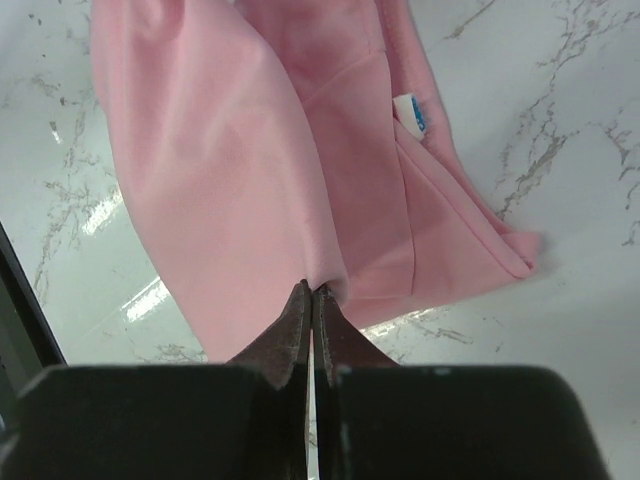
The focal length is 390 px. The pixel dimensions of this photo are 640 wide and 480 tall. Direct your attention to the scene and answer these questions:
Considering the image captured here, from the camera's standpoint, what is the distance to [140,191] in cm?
21.7

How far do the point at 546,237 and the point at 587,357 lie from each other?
0.201 feet

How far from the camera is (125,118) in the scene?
8.38 inches

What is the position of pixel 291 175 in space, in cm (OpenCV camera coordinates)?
(-1.1, -2.6, 15.6)

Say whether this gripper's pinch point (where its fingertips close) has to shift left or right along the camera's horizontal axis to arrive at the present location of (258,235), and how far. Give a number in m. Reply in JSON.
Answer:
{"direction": "left", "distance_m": 0.027}

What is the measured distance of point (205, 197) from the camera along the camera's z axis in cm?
20.1

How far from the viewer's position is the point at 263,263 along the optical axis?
194 mm

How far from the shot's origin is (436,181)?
202mm

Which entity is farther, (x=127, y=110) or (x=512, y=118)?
(x=127, y=110)

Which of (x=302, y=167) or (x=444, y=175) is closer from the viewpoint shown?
(x=302, y=167)

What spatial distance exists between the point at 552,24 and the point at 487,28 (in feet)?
0.09

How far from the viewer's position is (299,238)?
15.4cm

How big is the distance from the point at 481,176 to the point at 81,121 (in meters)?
0.32

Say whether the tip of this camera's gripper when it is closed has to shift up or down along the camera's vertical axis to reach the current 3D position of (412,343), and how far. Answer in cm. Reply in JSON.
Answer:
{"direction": "down", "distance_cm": 3.8}

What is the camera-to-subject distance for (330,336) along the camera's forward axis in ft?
0.31

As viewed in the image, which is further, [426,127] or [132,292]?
[132,292]

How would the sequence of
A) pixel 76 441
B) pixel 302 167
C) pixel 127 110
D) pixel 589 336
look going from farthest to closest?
1. pixel 127 110
2. pixel 589 336
3. pixel 302 167
4. pixel 76 441

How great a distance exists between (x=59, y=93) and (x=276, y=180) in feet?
0.94

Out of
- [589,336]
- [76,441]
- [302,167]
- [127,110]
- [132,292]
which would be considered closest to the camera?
[76,441]

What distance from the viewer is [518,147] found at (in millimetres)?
188

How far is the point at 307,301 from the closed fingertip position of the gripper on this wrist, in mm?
25

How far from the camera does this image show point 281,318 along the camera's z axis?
0.11 metres

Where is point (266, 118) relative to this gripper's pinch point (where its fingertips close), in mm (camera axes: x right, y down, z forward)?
(-20, -72, 15)

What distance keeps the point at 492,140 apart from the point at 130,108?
18.9 centimetres

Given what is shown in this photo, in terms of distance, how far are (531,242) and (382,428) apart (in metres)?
0.19

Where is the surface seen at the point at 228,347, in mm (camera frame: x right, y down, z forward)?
(-51, 61, 223)

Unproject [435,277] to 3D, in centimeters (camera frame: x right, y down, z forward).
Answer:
(6.2, 1.9, 20.6)
